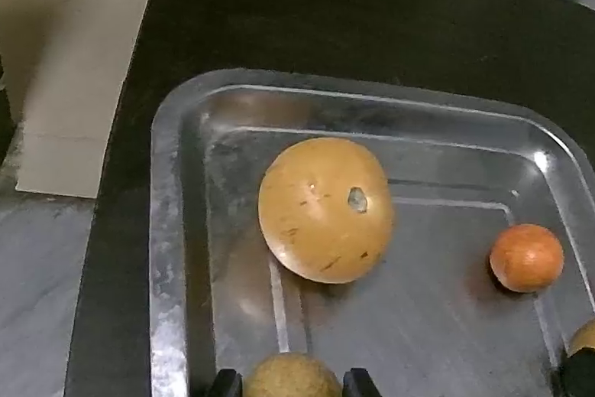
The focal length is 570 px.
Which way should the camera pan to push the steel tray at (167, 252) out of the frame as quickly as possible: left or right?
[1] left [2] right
[2]
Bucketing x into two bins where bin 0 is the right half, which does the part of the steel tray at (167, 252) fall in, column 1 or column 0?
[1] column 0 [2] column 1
[2]
